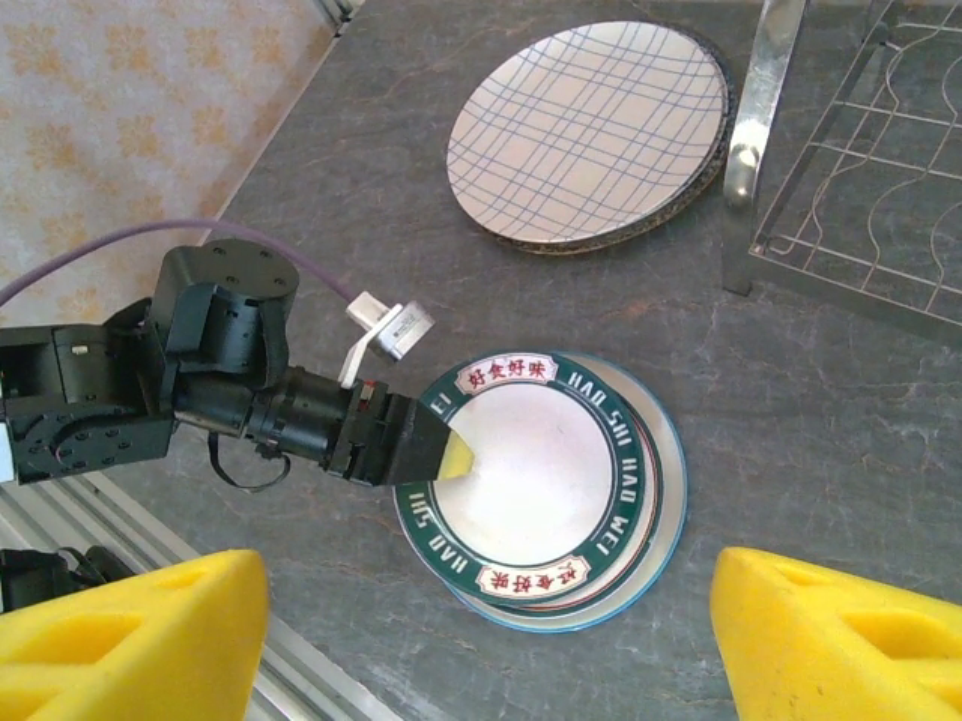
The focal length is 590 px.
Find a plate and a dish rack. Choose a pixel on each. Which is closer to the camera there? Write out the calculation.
Plate: at (595, 134), depth ≈ 53.4 cm
Dish rack: at (860, 232), depth ≈ 40.1 cm
Depths: 40.1 < 53.4
Closer to the camera: dish rack
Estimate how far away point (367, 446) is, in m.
0.37
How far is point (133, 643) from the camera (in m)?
0.06
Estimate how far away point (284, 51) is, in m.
0.81
